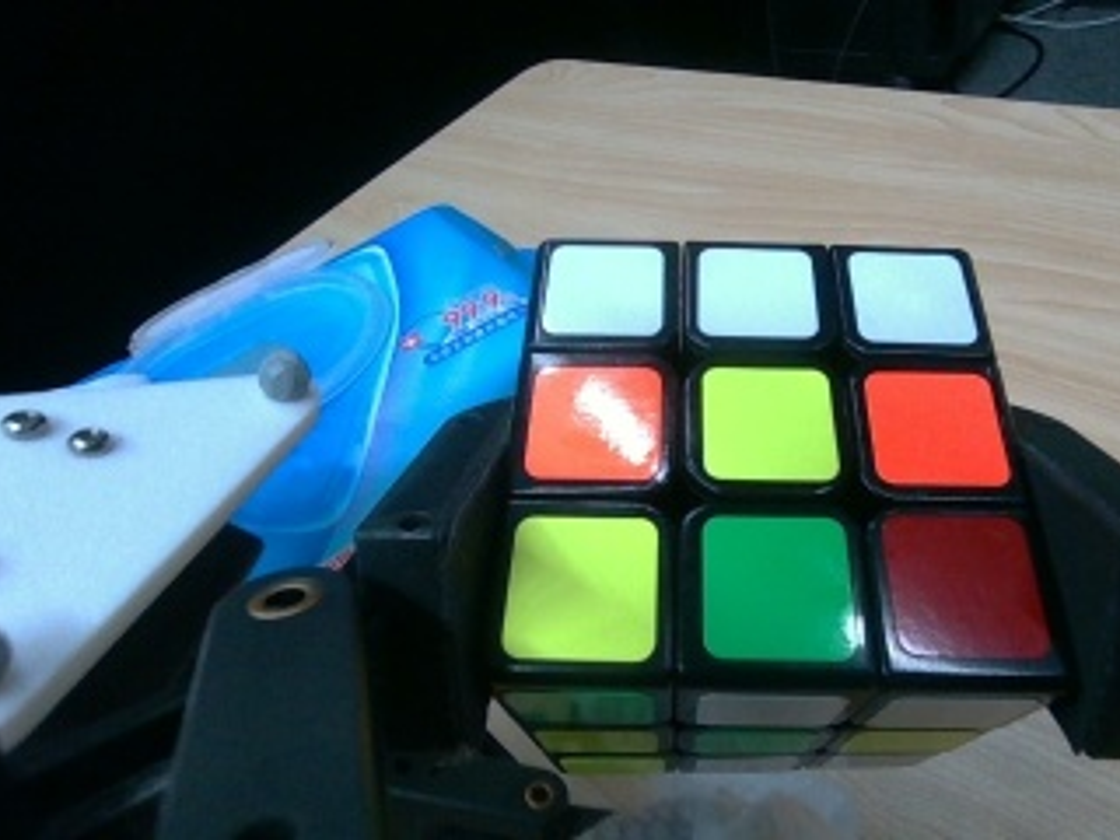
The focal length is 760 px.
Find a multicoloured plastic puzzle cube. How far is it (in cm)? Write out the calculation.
Location: (771, 603)
Endpoints: (509, 507), (1030, 507)
Apparent size = 1030 − 509 = 521 px
True size ≈ 5.8 cm
Depth = focal length × true size ÷ apparent size = 760 × 5.8 ÷ 521 = 8.5 cm
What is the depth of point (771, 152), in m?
0.401
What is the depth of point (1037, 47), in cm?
157.6
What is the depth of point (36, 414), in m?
0.087
